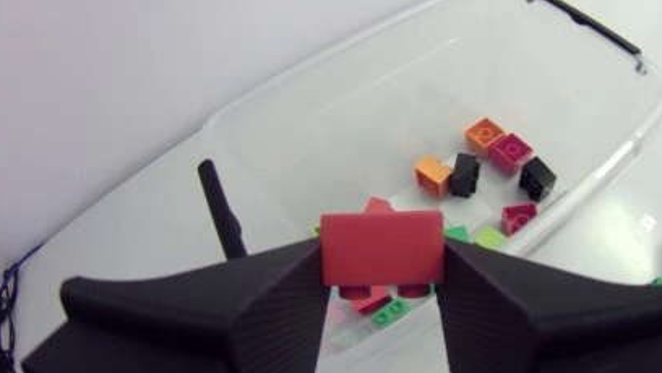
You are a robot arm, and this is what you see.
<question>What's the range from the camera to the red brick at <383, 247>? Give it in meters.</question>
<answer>0.097 meters</answer>
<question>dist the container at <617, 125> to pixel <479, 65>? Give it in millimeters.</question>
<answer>141 millimeters</answer>
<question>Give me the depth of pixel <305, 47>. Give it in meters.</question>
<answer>0.518 meters</answer>
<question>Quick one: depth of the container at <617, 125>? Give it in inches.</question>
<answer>8.4 inches</answer>
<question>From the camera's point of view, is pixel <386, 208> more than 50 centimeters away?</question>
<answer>no</answer>
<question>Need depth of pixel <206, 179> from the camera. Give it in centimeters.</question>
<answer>21.1 centimeters</answer>
